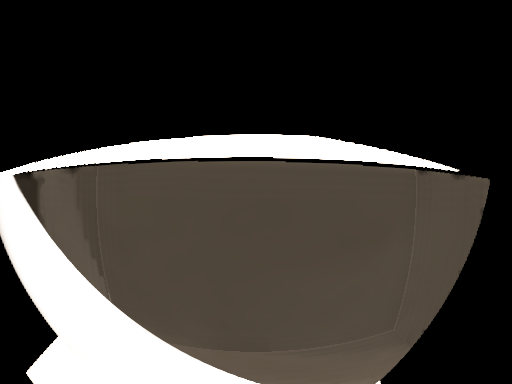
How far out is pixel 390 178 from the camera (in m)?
0.239

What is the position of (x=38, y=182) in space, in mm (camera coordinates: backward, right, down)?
(-365, -666, -29)

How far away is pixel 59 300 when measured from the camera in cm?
60.6

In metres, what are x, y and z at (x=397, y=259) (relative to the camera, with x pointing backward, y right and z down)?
(-0.270, 0.237, 0.113)

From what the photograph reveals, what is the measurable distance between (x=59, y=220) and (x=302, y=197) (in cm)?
63.5

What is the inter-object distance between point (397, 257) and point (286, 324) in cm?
24.4

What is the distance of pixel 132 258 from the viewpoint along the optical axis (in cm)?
35.2

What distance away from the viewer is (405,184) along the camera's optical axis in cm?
23.7

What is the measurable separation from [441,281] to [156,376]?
46.75 inches

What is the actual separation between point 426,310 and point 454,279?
0.097 metres

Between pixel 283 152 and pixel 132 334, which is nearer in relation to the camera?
pixel 132 334

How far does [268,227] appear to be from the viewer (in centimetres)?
28.5

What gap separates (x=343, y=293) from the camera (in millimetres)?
302

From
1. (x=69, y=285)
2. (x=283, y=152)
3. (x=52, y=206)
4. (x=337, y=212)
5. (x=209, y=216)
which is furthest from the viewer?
(x=283, y=152)

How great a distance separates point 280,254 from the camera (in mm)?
295

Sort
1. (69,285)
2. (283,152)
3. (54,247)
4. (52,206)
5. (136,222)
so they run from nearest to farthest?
(136,222), (52,206), (54,247), (69,285), (283,152)

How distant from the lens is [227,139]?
3.399m

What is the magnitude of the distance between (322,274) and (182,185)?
0.257 metres

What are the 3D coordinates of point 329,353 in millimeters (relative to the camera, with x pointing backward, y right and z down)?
(-363, 179, 393)

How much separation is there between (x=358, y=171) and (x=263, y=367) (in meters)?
0.551

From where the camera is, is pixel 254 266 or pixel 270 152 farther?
pixel 270 152

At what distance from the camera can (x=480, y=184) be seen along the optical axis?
206 millimetres

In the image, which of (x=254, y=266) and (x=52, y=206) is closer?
(x=254, y=266)
